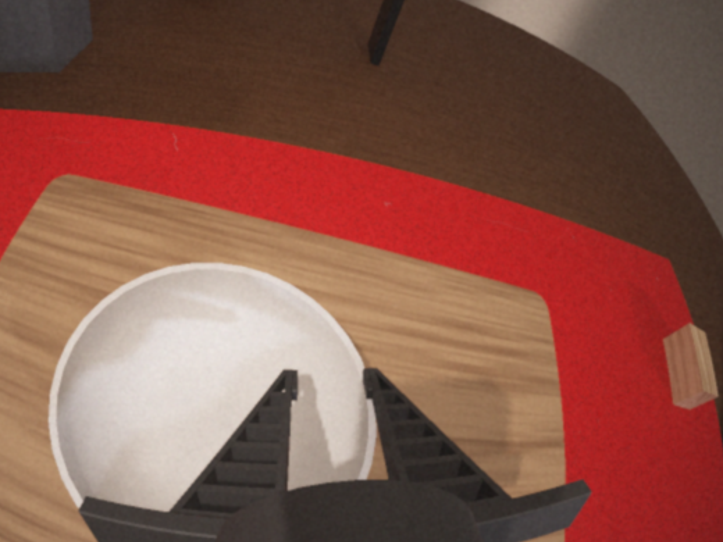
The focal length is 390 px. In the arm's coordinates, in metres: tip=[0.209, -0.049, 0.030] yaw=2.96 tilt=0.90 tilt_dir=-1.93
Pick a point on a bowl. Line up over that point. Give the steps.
Bowl: at (198, 385)
Spot straight below the gripper: (318, 386)
Gap right in the image ≈ -0.052 m
Gap up in the image ≈ -0.001 m
Image right, in the arm's axes = (cos(yaw), sin(yaw)) = (cos(2.96), sin(2.96)) = (-0.984, 0.181)
Image up, in the arm's axes = (-sin(yaw), cos(yaw)) = (-0.181, -0.984)
Move = gap right * image right + gap up * image up = -0.052 * (-0.984, 0.181) + (-0.001) * (-0.181, -0.984) = (0.051, -0.008) m
New position = tip + move = (0.209, -0.049) + (0.051, -0.008) = (0.260, -0.057) m
Distance to move = sqrt(0.051^2 + (-0.008)^2) = 0.052 m
Lined up before moving (within 0.02 m)? 0.052 >= 0.02, so no
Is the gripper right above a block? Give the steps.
Block: at (690, 367)
Spot straight below the gripper: (318, 386)
Gap right in the image ≈ 0.335 m
Gap up in the image ≈ -0.007 m, after correcting for the viewing angle (in raw pixels, the point is above the landing spot)
Image right, in the arm's axes = (cos(yaw), sin(yaw)) = (cos(2.96), sin(2.96)) = (-0.984, 0.181)
Image up, in the arm's axes = (-sin(yaw), cos(yaw)) = (-0.181, -0.984)
Move = gap right * image right + gap up * image up = 0.335 * (-0.984, 0.181) + (-0.007) * (-0.181, -0.984) = (-0.328, 0.068) m
New position = tip + move = (0.209, -0.049) + (-0.328, 0.068) = (-0.119, 0.019) m
Distance to move = sqrt((-0.328)^2 + 0.068^2) = 0.335 m
Lined up (within 0.02 m)? 0.335 >= 0.02, so no
